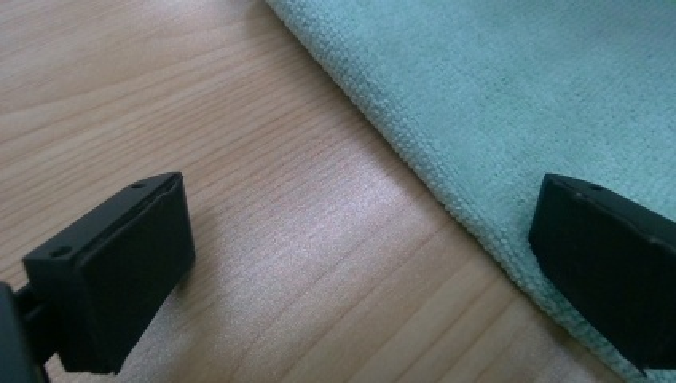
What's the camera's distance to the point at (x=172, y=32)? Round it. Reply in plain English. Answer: From the lens, the point at (x=172, y=32) is about 5 in away.
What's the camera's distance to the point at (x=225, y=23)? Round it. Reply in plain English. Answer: From the lens, the point at (x=225, y=23) is about 5 in away.
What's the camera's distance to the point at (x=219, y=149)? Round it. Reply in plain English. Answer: From the lens, the point at (x=219, y=149) is about 4 in away.
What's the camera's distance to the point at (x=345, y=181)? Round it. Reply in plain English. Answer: From the lens, the point at (x=345, y=181) is about 4 in away.
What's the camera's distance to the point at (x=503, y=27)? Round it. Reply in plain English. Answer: From the lens, the point at (x=503, y=27) is about 5 in away.
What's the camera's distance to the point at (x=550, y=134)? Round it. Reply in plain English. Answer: From the lens, the point at (x=550, y=134) is about 4 in away.
